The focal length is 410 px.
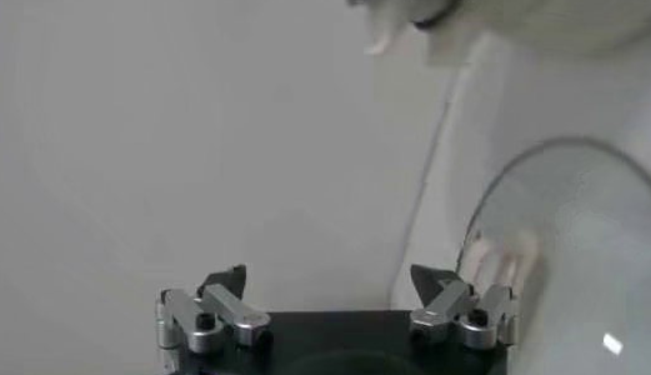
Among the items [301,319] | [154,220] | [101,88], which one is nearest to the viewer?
[301,319]

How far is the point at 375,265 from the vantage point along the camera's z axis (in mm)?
735

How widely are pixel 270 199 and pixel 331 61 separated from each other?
0.245m

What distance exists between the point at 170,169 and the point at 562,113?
21.78 inches

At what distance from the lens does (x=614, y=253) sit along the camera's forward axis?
30.5cm

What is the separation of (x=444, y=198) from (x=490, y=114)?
0.140 m

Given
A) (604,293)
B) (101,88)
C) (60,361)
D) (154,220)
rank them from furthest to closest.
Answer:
1. (60,361)
2. (154,220)
3. (101,88)
4. (604,293)

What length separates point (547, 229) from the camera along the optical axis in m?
0.376

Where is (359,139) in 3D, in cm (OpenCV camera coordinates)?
(5.4, -7.9, 67.7)

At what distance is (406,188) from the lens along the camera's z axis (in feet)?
2.309

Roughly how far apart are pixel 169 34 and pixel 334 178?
34.4 cm

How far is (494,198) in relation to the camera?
474 mm

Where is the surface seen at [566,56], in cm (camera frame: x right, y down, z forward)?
(23.4, -12.7, 40.4)

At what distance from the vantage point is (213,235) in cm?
69.9

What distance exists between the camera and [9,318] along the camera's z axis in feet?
2.318

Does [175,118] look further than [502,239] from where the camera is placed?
Yes

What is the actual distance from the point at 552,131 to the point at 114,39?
60.6cm

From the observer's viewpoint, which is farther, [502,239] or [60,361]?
[60,361]

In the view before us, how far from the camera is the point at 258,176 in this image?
2.231ft

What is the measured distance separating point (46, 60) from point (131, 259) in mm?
347

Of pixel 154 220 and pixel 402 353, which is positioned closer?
pixel 402 353

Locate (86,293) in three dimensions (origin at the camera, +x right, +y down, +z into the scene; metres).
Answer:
(-0.423, 0.186, 0.708)

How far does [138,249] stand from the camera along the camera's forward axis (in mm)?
695
